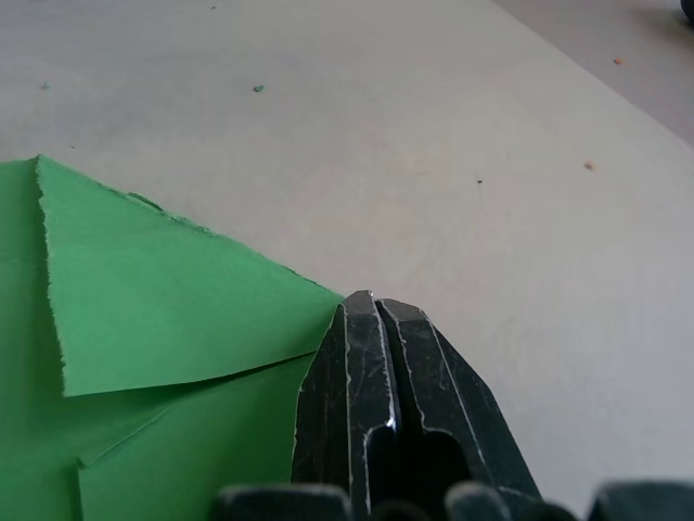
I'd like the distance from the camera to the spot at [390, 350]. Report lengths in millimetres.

73 millimetres

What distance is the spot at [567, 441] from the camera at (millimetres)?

98 millimetres

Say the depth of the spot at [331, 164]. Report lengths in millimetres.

136 millimetres

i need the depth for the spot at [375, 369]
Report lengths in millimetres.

66 millimetres

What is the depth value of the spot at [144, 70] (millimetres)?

148 millimetres

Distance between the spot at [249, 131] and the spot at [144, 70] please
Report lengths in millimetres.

48 millimetres

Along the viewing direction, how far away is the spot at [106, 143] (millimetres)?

127 millimetres

